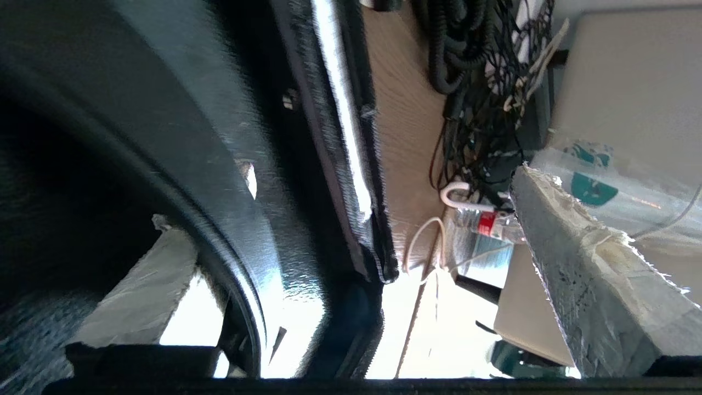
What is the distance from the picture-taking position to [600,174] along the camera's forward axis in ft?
2.131

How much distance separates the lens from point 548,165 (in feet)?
2.209
